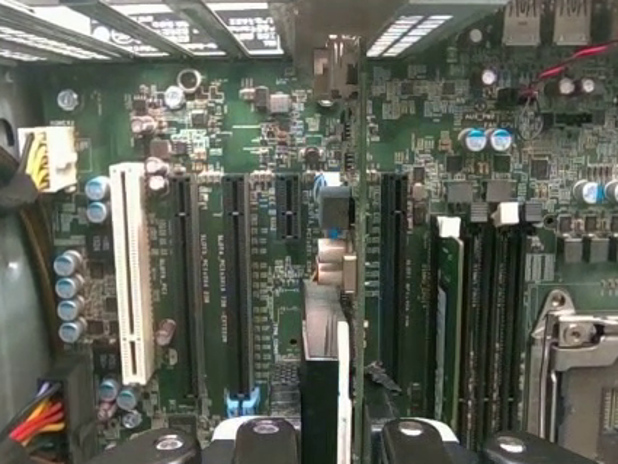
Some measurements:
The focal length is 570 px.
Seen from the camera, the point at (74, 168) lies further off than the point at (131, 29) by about 0.076 meters.
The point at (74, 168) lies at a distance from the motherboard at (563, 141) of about 0.190 meters.
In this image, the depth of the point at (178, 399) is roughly 0.241 meters.
